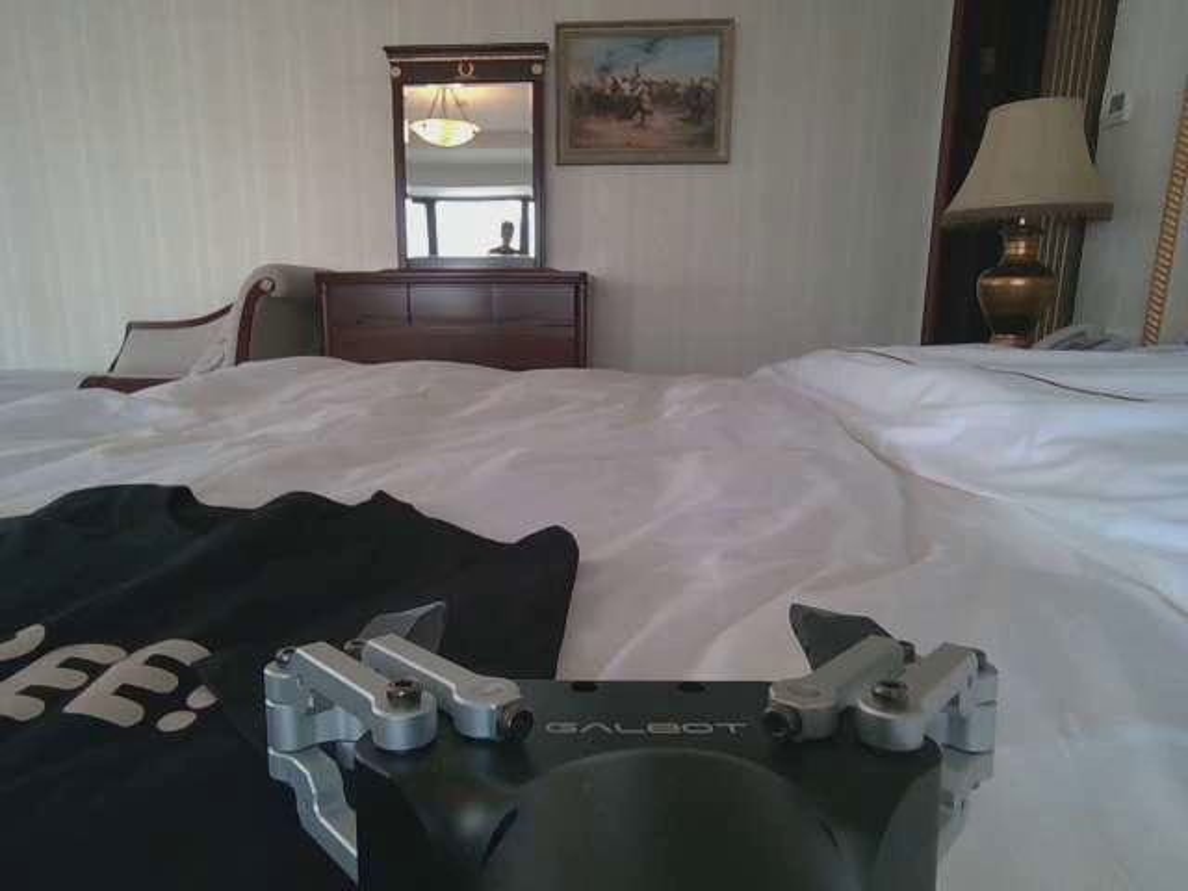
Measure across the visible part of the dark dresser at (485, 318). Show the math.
True span ~ 112.6 cm
Edge pixels: (322, 318), (585, 318)
Apparent span = 585 - 322 = 263 px
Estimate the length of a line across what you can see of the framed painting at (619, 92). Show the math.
True span ~ 76.7 cm
Edge pixels: (560, 93), (730, 91)
Apparent span = sqrt((730 - 560)**2 + (93 - 91)**2) = 170 px
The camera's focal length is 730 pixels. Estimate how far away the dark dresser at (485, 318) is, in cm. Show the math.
Depth = focal length * true span / apparent span = 730 * 112.6 / 263 = 312.5 cm
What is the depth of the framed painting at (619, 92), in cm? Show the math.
Depth = focal length * true span / apparent span = 730 * 76.7 / 170 = 329.4 cm
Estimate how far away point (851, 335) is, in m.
3.397
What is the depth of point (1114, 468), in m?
0.487
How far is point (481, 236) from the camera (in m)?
3.414
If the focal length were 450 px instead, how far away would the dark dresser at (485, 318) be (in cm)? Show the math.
Depth = focal length * true span / apparent span = 450 * 112.6 / 263 = 192.7 cm
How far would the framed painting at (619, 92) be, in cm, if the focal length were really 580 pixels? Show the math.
Depth = focal length * true span / apparent span = 580 * 76.7 / 170 = 261.7 cm
